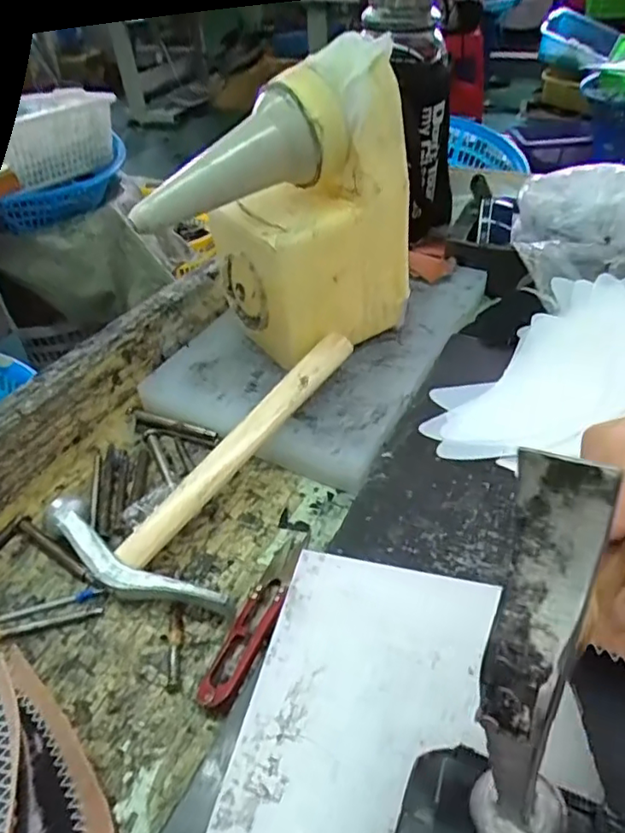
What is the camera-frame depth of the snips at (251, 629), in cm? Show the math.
Edges: (303, 530), (206, 711)
True size across the line of sight ≈ 12.2 cm
Apparent size = sqrt((303 - 206)^2 + (711 - 530)^2) = 205 px
Focal length ≈ 590 px
Depth = focal length * true size / apparent size = 590 * 12.2 / 205 = 35.1 cm
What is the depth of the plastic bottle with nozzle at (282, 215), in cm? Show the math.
Edges: (143, 232), (358, 32)
True size across the line of sight ≈ 21.8 cm
Apparent size = sqrt((358 - 143)^2 + (232 - 32)^2) = 294 px
Depth = focal length * true size / apparent size = 590 * 21.8 / 294 = 43.7 cm
